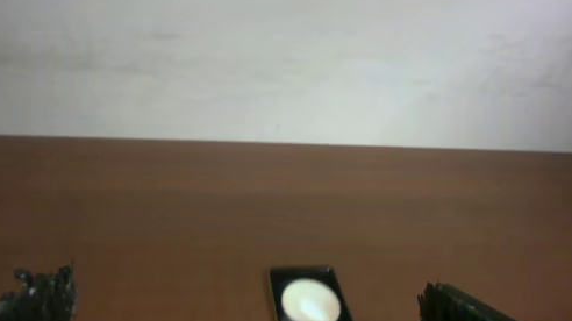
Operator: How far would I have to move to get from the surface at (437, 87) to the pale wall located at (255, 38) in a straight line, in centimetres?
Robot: 32.6 cm
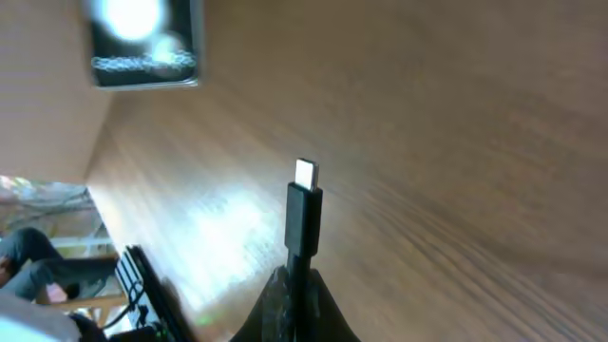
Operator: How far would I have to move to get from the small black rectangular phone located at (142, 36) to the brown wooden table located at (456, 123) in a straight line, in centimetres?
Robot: 26.0 cm
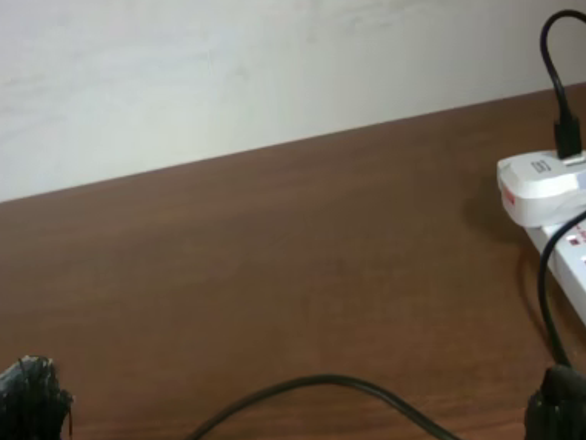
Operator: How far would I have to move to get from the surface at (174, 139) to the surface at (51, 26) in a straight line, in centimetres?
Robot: 18.6 cm
